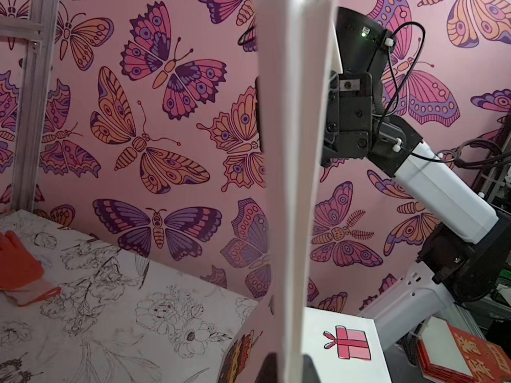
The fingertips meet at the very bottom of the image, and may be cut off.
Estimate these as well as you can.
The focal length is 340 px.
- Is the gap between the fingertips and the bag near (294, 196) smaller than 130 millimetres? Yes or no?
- yes
